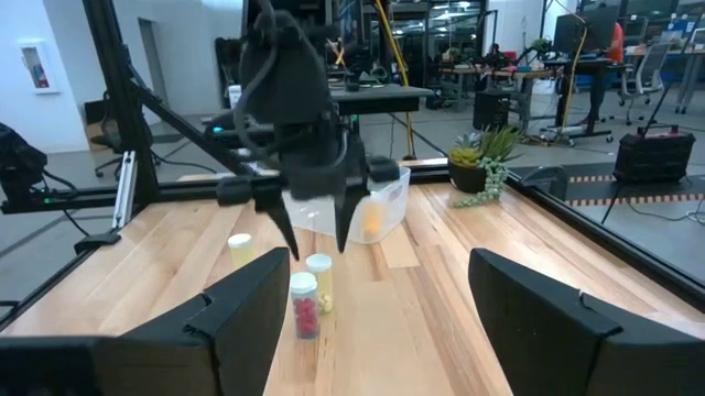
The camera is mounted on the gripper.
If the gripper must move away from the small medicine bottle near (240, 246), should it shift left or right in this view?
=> right
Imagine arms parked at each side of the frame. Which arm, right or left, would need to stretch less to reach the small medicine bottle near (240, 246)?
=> left
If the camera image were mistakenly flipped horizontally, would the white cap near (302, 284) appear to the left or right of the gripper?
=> right
